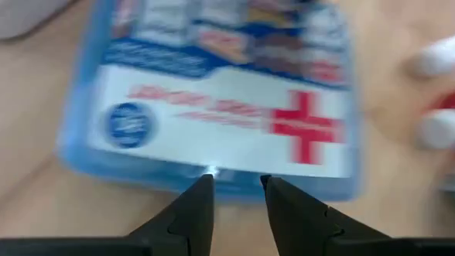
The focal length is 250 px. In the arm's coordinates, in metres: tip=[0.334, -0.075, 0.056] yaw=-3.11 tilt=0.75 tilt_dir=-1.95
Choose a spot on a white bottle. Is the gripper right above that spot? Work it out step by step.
White bottle: at (1, 18)
Where the gripper would land: (229, 189)
Gap right in the picture ≈ -0.115 m
Gap up in the picture ≈ 0.083 m
Picture right, in the arm's axes = (cos(yaw), sin(yaw)) = (cos(-3.11), sin(-3.11)) = (-1.000, -0.032)
Picture up, in the arm's axes = (-sin(yaw), cos(yaw)) = (0.032, -1.000)
Move = gap right × picture right + gap up × picture up = -0.115 × (-1.000, -0.032) + 0.083 × (0.032, -1.000) = (0.118, -0.079) m
Target = tip + move = (0.334, -0.075) + (0.118, -0.079) = (0.452, -0.154) m
Length of the move = √(0.118² + (-0.079)²) = 0.142 m
Lined up (within 0.02 m)? 0.142 ≥ 0.02, so no
